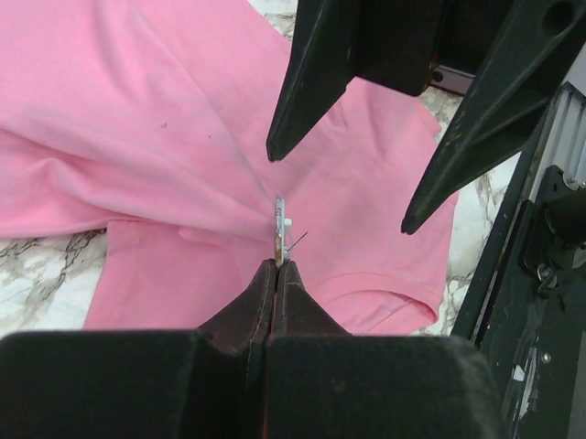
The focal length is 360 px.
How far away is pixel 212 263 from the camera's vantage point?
0.291m

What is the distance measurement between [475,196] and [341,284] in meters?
0.233

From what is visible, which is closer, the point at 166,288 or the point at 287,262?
the point at 287,262

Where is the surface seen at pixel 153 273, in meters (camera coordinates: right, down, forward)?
(-0.108, 0.038, 0.271)

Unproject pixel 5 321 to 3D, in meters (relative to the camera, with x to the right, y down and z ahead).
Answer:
(-0.189, 0.063, 0.230)

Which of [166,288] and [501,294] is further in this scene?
[501,294]

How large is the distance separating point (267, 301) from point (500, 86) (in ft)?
0.334

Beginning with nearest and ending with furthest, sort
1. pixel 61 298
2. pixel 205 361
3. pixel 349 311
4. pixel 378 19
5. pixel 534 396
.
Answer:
pixel 205 361
pixel 378 19
pixel 61 298
pixel 349 311
pixel 534 396

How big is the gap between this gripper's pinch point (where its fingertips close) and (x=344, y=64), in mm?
105

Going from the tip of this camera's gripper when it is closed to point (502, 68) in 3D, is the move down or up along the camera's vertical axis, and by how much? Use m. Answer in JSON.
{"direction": "up", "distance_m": 0.070}

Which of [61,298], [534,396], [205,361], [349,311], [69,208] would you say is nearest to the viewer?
[205,361]

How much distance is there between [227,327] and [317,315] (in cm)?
2.2

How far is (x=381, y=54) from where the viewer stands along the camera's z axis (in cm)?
18.1

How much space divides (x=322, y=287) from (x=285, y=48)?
0.901 feet

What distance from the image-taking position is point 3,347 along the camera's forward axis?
0.033m

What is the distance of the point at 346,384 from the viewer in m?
0.031

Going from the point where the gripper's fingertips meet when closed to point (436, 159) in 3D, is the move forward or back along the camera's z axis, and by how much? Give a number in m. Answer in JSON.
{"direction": "back", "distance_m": 0.022}

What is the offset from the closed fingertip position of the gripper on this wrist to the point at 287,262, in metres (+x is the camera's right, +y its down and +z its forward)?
(0.003, -0.004, -0.008)

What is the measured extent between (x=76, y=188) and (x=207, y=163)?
0.343 feet

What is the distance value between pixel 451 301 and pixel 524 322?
0.332 ft

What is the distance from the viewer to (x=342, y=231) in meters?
0.346

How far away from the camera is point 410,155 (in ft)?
1.364

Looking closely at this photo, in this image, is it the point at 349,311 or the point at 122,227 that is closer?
the point at 122,227

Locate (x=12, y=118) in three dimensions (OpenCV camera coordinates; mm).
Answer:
(-212, -79, 265)

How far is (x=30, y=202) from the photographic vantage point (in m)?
0.258

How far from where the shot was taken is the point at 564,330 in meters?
0.412

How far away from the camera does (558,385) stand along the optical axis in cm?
37.9
